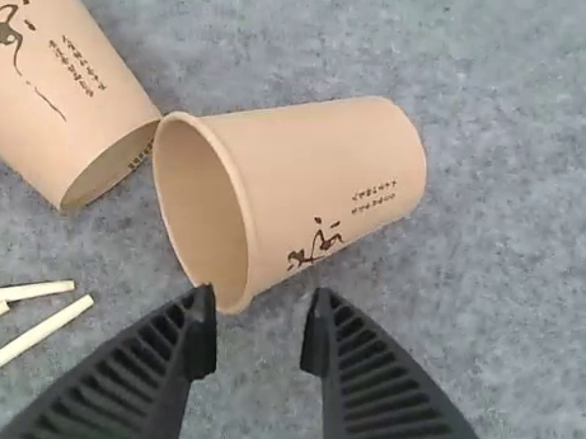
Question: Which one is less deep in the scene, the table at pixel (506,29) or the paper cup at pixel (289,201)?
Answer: the paper cup

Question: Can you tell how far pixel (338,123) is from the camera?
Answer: 20.3 cm

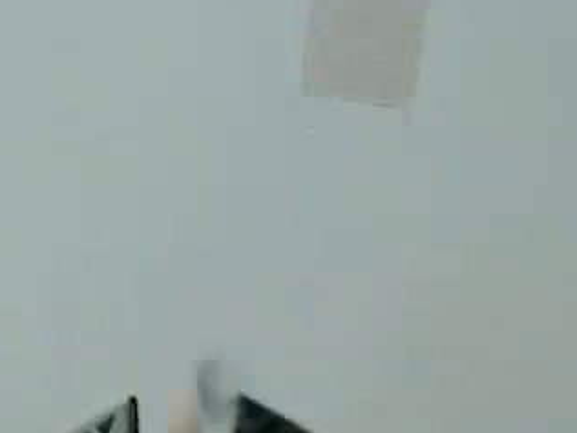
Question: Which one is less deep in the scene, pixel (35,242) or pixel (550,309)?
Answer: pixel (35,242)

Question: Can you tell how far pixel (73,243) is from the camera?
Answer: 37.1 cm

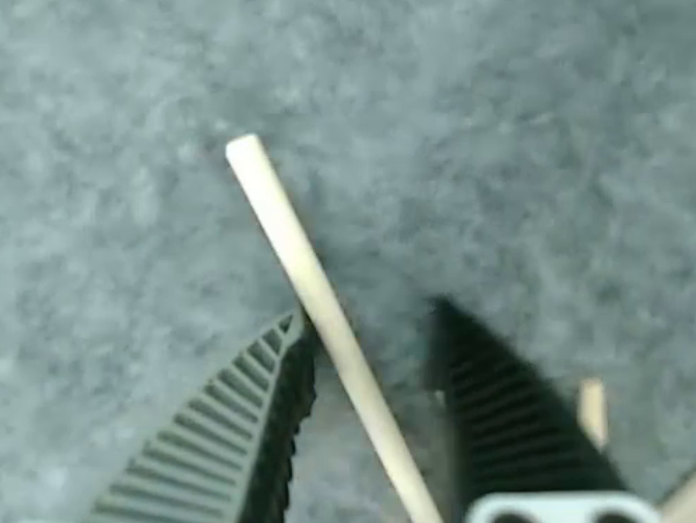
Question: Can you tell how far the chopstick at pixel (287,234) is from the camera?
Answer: 11.2 cm

